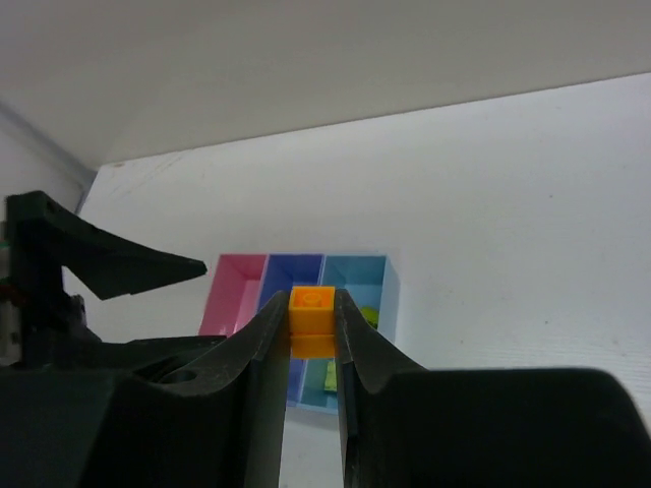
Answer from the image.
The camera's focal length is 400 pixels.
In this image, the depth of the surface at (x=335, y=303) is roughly 127 mm.
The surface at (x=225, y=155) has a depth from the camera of 708 mm.
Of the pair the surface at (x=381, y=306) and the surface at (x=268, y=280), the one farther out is the surface at (x=268, y=280).
